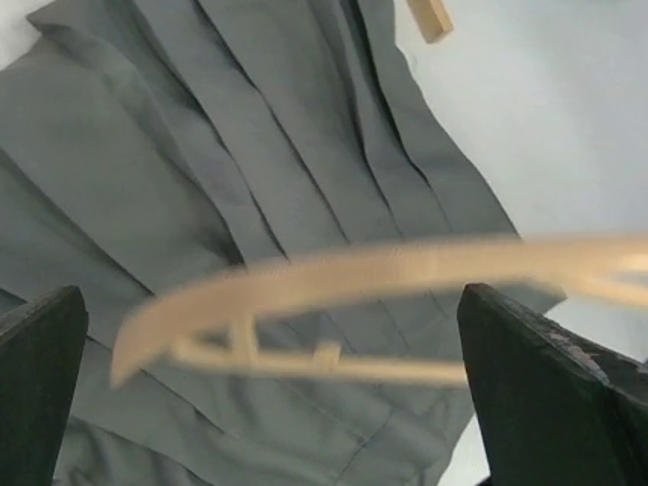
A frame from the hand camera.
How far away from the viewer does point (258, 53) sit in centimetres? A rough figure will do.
46
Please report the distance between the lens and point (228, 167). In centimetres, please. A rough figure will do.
43
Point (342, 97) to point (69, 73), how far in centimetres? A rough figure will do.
20
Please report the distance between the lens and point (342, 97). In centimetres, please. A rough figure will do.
48
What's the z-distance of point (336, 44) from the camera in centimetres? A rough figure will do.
47
